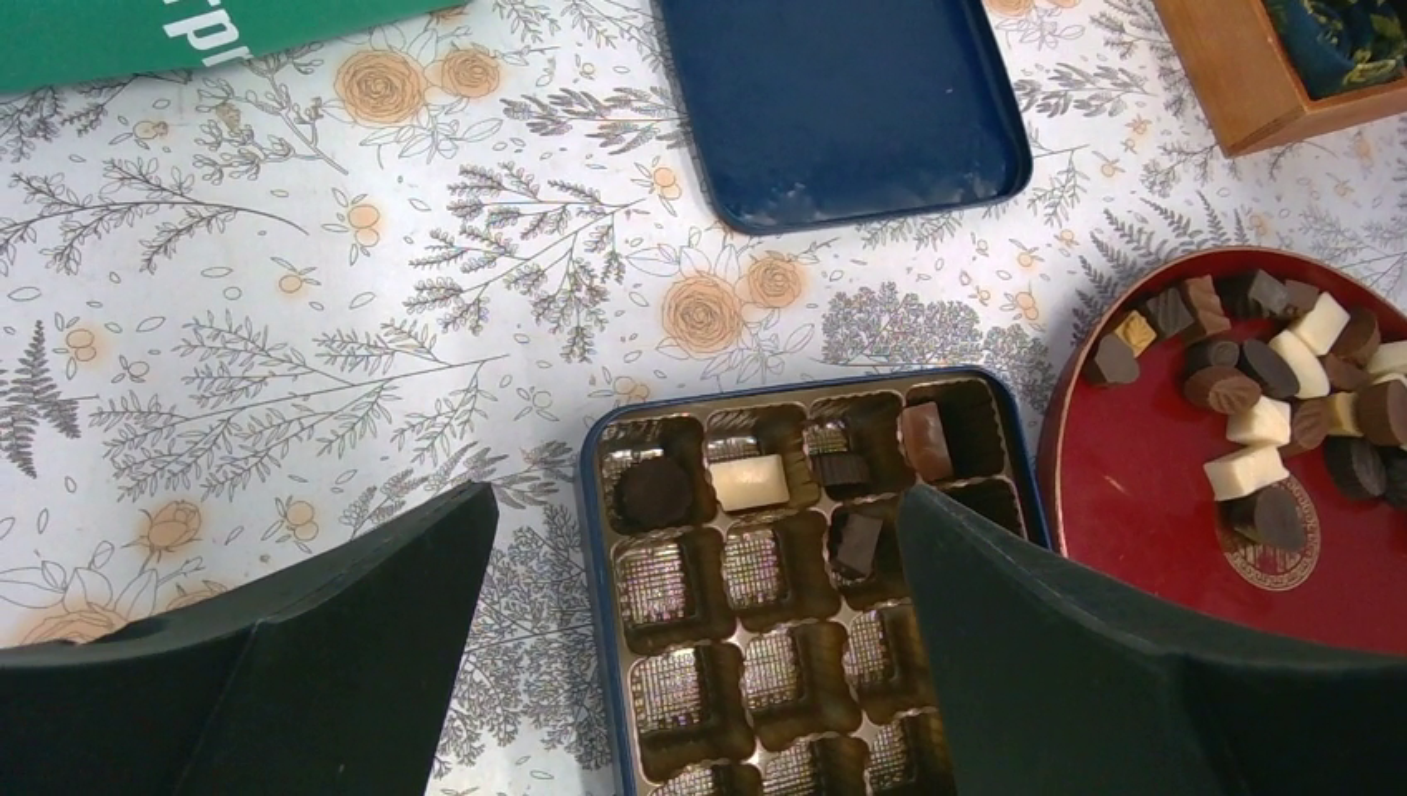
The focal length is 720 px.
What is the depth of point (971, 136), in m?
0.394
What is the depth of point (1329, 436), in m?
0.399
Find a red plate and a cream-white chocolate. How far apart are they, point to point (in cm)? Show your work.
Red plate: pixel (1130, 440), depth ≈ 37.4 cm
Cream-white chocolate: pixel (1248, 468), depth ≈ 36.9 cm
Difference in the image plane ≈ 6.1 cm
Depth difference = 37.4 - 36.9 = 0.5 cm
Total distance = √(difference in the image plane² + depth difference²) = √(6.1² + 0.5²) = 6.1 cm
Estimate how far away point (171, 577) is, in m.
0.268
